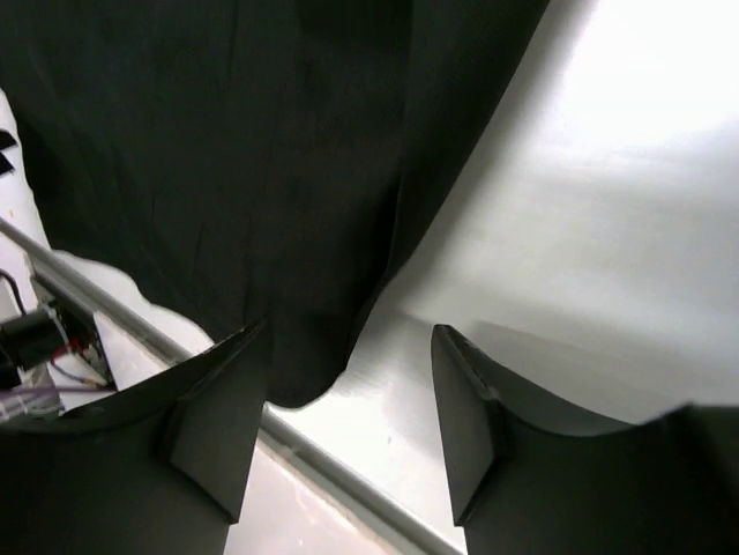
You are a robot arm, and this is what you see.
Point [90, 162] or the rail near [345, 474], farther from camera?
point [90, 162]

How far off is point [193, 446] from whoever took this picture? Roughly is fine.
83 mm

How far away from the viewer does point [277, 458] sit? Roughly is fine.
298 mm

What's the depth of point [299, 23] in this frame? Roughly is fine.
153 mm

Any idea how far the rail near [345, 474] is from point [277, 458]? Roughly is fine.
57 mm

